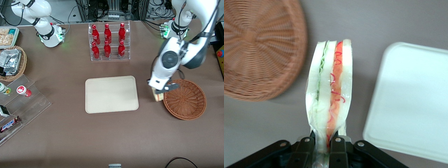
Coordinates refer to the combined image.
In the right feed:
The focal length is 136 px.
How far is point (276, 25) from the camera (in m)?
0.30
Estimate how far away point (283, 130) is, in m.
0.39
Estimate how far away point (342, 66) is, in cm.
14.9
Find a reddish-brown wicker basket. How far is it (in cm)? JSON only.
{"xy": [258, 49], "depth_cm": 32.1}
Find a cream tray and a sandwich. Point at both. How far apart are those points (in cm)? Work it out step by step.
Cream tray: at (414, 101), depth ≈ 32.5 cm
Sandwich: at (329, 97), depth ≈ 13.3 cm
Offset across the image ≈ 19.6 cm
Depth offset = 32.5 − 13.3 = 19.2 cm
Total distance = √(offset across the image² + depth offset²) = √(19.6² + 19.2²) = 27.4 cm
